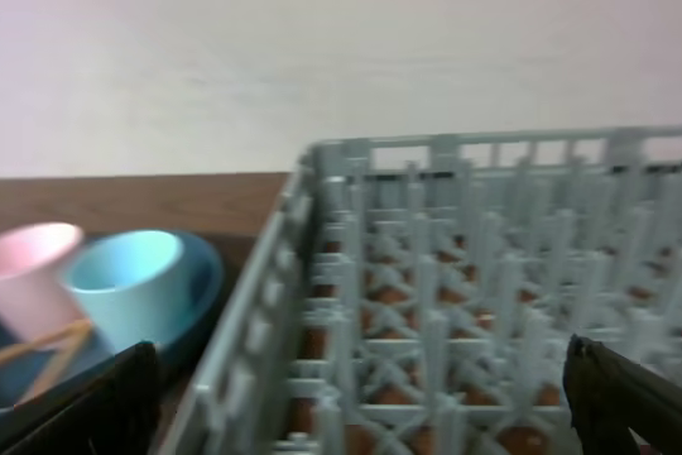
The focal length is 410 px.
From the viewpoint of this photo, the pink cup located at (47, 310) is 0.304 m away.
I need to move sideways to line up with the pink cup, and the move is 0.230 m left.
